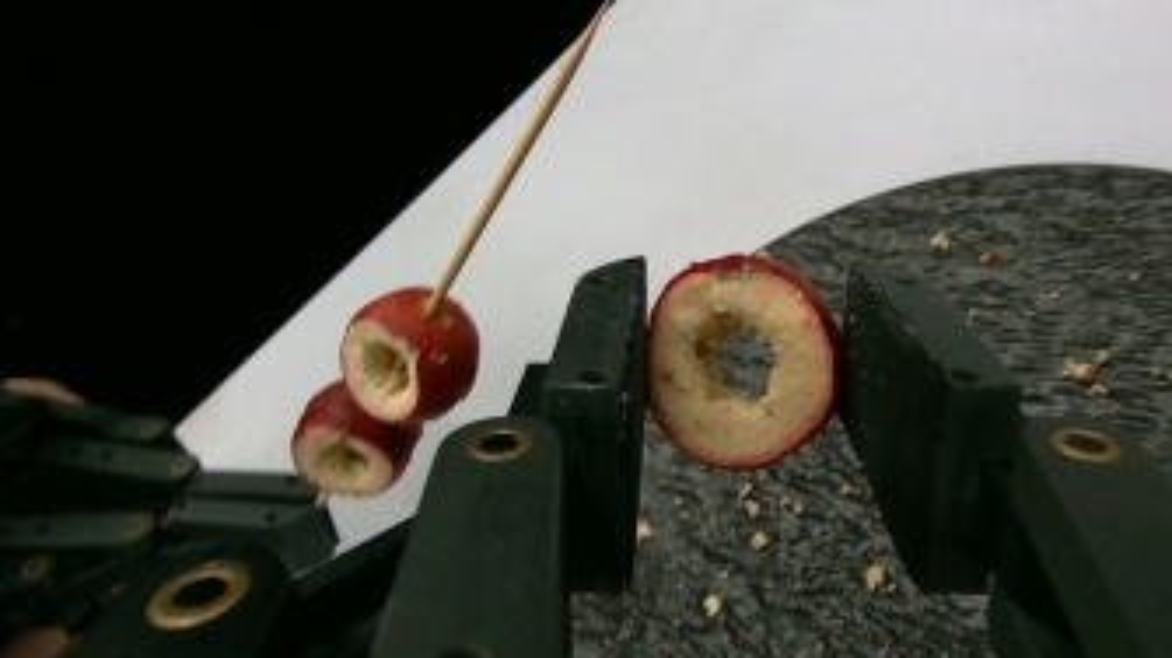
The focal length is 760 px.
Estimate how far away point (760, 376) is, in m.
0.215
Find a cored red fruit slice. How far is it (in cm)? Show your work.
Location: (697, 376)
Edges: (743, 257), (743, 467)
Size in pixels = 467 - 257 = 210 px
Real size ~ 2.9 cm
Depth = focal length * real size / size in pixels = 760 * 2.9 / 210 = 10.5 cm
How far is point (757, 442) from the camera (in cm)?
10.2
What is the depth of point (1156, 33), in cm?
23.7
